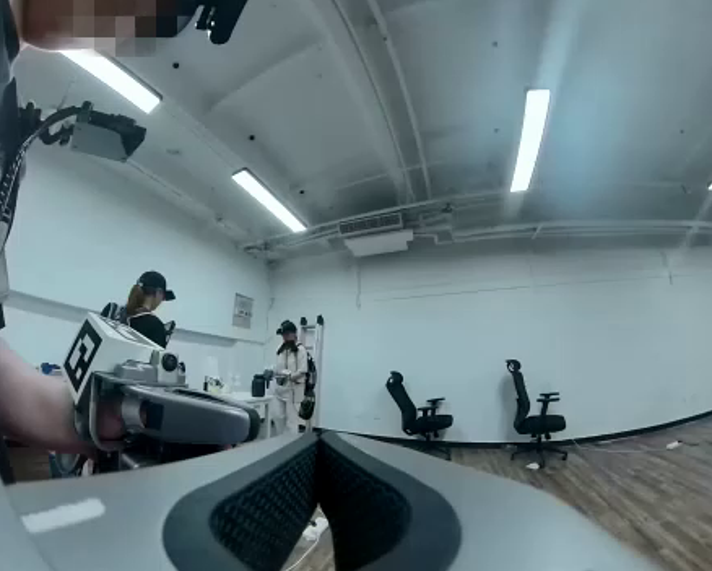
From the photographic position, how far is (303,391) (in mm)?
2378

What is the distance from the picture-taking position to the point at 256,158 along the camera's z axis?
2.619 m

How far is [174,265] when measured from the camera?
2.672 m

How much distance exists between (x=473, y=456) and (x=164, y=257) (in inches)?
178.86

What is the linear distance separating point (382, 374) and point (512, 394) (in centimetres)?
179.1

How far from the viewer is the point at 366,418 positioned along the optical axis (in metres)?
3.263

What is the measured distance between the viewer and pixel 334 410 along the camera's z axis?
3.447 meters

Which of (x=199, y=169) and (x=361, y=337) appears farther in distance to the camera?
(x=361, y=337)

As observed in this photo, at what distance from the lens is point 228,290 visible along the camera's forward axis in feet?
11.525

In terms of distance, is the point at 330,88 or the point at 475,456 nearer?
the point at 330,88

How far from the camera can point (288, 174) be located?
295.2 cm

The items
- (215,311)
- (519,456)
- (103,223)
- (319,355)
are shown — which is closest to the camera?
(103,223)

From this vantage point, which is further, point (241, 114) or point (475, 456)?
point (475, 456)

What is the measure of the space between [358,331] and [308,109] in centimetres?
295.2

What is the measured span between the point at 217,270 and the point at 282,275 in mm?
1390

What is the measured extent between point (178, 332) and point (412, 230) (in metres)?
3.377

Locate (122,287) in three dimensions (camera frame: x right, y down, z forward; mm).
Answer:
(-2523, -55, 1981)

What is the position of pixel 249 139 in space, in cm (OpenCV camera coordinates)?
(-111.7, -165.0, 237.9)

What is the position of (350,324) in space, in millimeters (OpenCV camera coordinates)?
(-84, 611, 3822)

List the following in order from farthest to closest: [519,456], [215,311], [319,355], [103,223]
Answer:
[319,355], [215,311], [519,456], [103,223]

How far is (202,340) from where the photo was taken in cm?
295.2

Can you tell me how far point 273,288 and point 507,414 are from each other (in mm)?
4328

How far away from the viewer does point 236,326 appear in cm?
358.0
